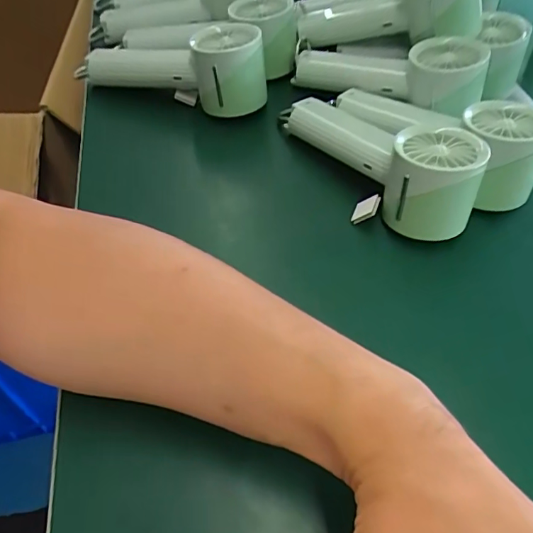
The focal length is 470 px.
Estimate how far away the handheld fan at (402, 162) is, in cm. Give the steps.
Endpoints: (279, 116), (489, 158)
Physical span ≈ 16.5 cm
Apparent span = √((489 − 279)² + (158 − 116)²) = 214 px
Distance = focal length × physical span / apparent span = 470 × 16.5 / 214 = 36.2 cm
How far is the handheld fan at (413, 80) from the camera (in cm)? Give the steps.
Endpoints: (297, 45), (485, 81)
Physical span ≈ 17.3 cm
Apparent span = √((485 − 297)² + (81 − 45)²) = 191 px
Distance = focal length × physical span / apparent span = 470 × 17.3 / 191 = 42.6 cm
